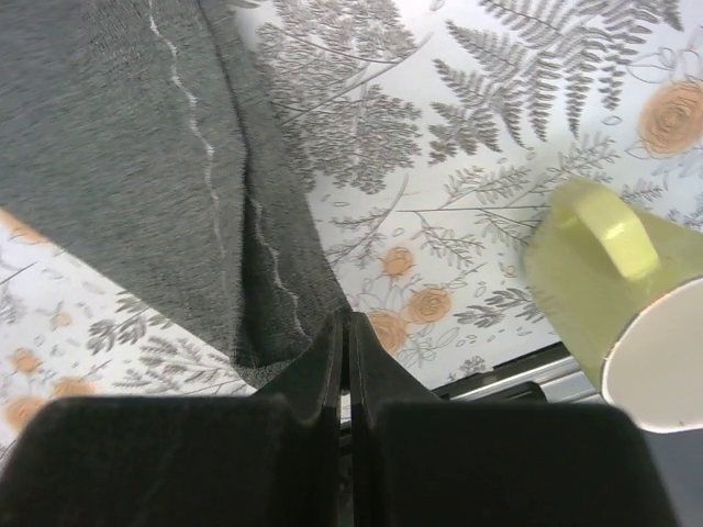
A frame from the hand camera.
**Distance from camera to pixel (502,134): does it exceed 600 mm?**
No

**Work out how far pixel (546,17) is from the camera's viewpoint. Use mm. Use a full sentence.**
Seen from the camera, pixel (546,17) lies at a depth of 213 mm.

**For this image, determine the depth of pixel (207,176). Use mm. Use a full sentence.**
The z-distance from the camera to pixel (207,176) is 224 mm.

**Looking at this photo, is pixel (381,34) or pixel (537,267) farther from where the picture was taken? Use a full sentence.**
Of the two, pixel (381,34) and pixel (537,267), the farther is pixel (537,267).

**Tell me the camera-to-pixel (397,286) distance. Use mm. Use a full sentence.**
Measured from the camera, pixel (397,286) is 278 mm away.

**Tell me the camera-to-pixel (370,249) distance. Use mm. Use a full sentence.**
The z-distance from the camera to pixel (370,249) is 266 mm.

